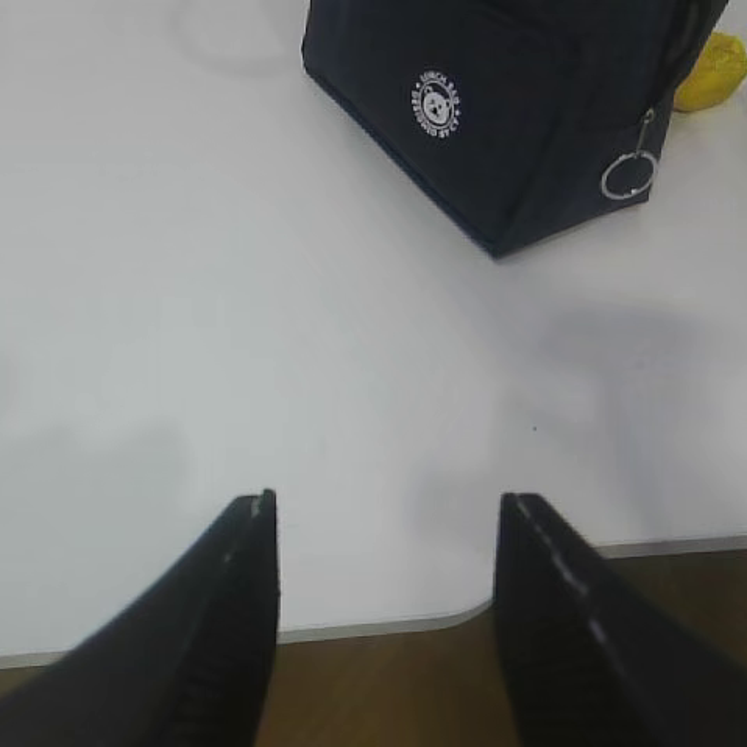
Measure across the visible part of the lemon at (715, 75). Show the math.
Physical size ≈ 5.4 cm
Edge pixels: (693, 111), (740, 37)
Size in pixels = sqrt((740 - 693)^2 + (111 - 37)^2) = 88 px
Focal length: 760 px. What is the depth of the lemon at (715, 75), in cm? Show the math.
Distance from the camera = focal length * physical size / size in pixels = 760 * 5.4 / 88 = 46.6 cm
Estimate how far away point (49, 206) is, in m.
0.42
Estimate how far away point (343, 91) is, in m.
0.46
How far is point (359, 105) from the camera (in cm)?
45.3
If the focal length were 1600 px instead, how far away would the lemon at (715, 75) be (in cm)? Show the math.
Distance from the camera = focal length * physical size / size in pixels = 1600 * 5.4 / 88 = 98.2 cm
